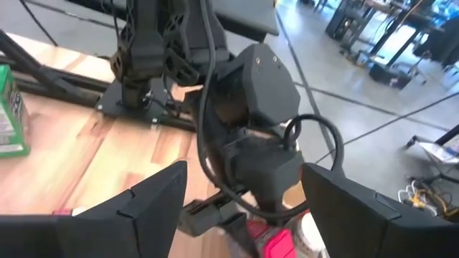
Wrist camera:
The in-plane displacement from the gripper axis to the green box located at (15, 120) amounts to 31.0 centimetres left and 4.6 centimetres down.
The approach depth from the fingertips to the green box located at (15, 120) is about 21.2 centimetres.
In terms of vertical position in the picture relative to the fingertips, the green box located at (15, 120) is further up.
